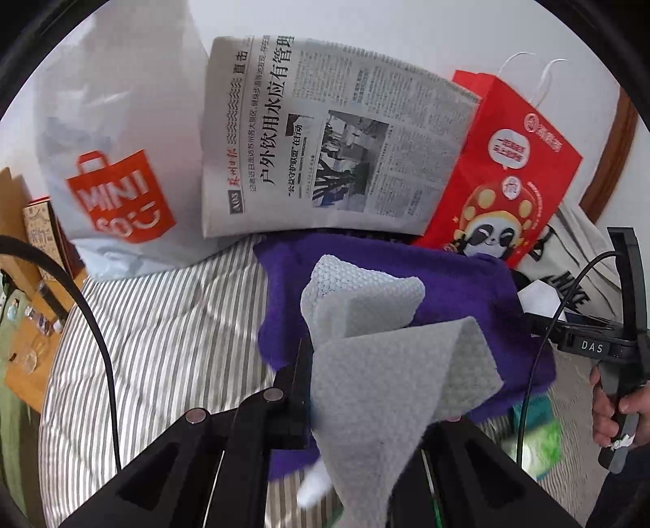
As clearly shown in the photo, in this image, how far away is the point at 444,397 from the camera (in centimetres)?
6.9

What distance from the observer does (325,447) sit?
0.243 ft

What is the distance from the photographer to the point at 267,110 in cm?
18.2

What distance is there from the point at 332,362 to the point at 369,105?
225 mm

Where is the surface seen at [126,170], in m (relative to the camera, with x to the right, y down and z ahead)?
(-0.135, -0.077, 0.121)

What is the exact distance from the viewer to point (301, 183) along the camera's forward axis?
0.234 meters

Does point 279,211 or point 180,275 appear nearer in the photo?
point 279,211

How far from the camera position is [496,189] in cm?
24.8

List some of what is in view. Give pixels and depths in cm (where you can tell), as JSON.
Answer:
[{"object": "Miniso plastic bag", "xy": [118, 163]}, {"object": "wooden shelf", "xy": [29, 325]}, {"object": "newspaper", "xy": [325, 154], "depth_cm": 22.1}, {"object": "foam block", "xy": [536, 299]}, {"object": "purple towel", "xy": [467, 284], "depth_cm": 31.5}, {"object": "green packet", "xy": [540, 451]}]

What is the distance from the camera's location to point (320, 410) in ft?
0.259

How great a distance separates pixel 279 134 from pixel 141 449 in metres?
0.302

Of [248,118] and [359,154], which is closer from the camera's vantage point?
[248,118]

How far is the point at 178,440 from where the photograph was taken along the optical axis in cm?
5.3

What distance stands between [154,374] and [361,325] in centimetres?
19.3

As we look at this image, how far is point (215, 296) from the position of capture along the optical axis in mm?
241

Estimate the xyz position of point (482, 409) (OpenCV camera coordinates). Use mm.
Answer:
(147, 116, 169)

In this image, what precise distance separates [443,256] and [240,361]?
273 millimetres

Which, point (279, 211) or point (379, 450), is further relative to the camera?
point (279, 211)
